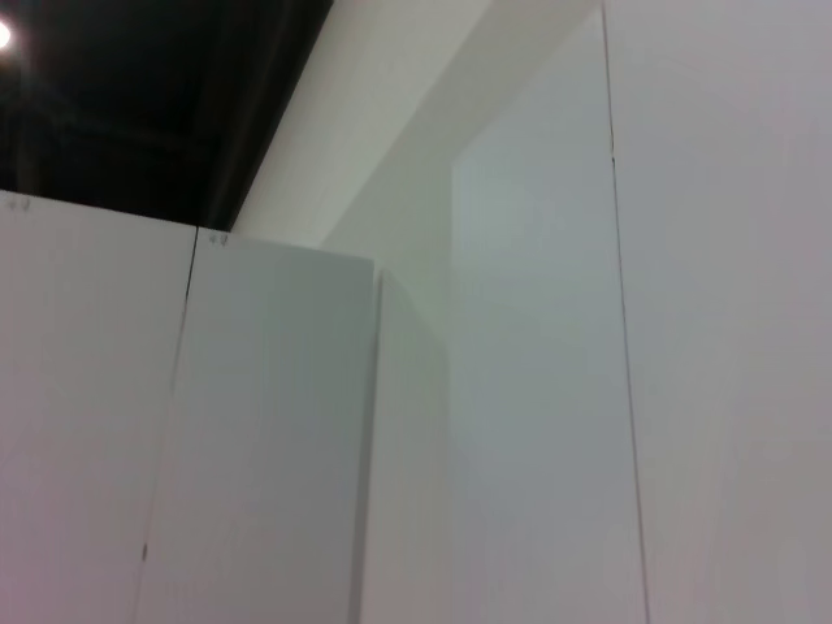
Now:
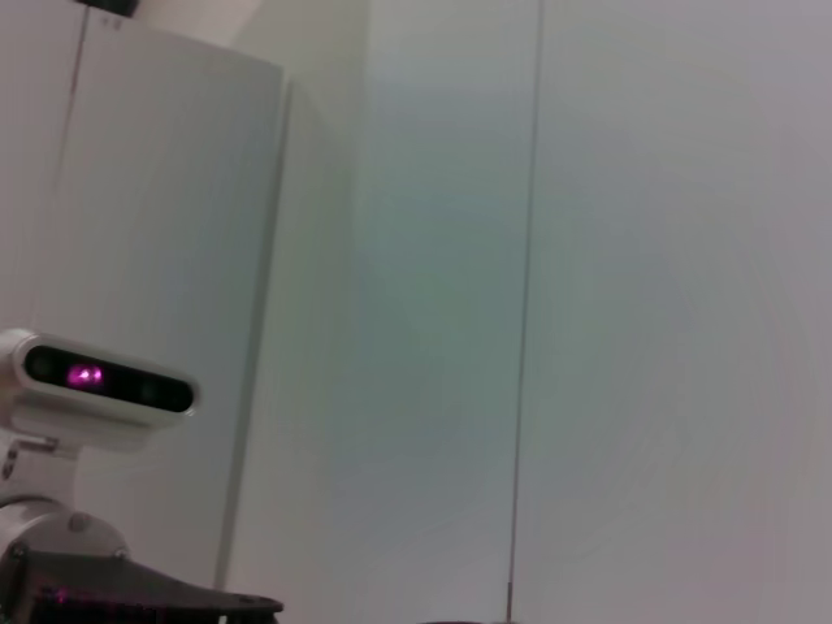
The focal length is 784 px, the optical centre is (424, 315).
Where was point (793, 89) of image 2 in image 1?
out of view
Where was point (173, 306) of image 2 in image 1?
[281, 499]
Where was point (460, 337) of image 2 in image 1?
[573, 523]
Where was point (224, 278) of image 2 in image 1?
[328, 467]
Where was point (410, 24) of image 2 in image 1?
[489, 216]
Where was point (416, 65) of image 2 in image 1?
[499, 253]
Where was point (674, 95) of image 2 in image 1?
[763, 270]
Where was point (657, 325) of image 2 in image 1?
[786, 508]
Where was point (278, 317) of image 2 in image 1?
[383, 503]
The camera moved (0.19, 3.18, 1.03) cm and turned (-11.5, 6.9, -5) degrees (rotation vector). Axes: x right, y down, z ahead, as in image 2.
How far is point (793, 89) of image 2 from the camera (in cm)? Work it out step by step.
Match in image 1: out of view, so can't triangulate
Estimated depth ~ 55.0 cm
